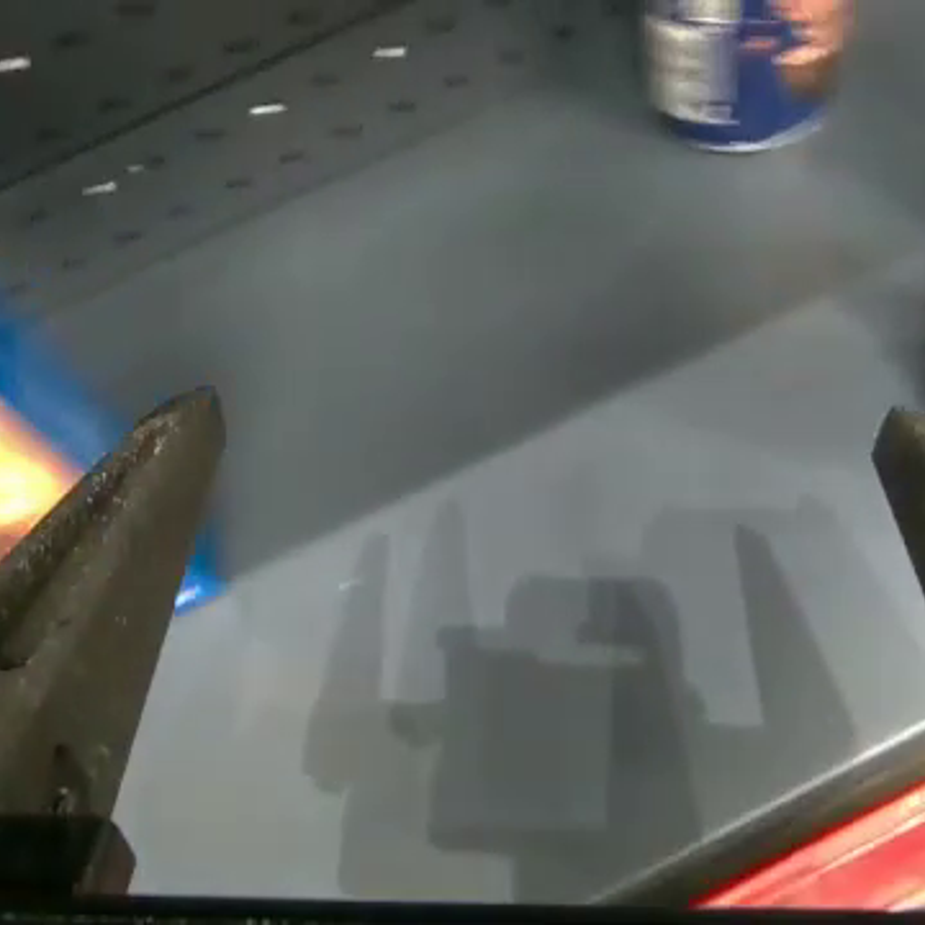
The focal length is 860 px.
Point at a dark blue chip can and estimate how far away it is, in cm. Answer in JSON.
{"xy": [743, 52], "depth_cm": 28.3}
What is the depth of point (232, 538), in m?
0.276
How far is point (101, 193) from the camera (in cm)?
32.5
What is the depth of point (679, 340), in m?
0.282
